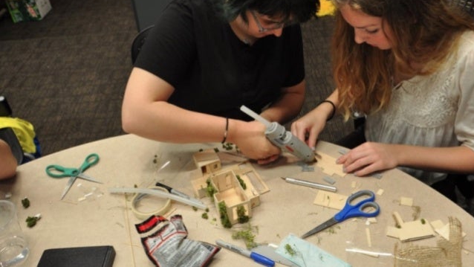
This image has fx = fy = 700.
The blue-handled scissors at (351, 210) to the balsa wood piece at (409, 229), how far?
0.14 m
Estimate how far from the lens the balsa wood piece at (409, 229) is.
1.55 m
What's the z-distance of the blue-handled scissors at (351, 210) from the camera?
1.61 m
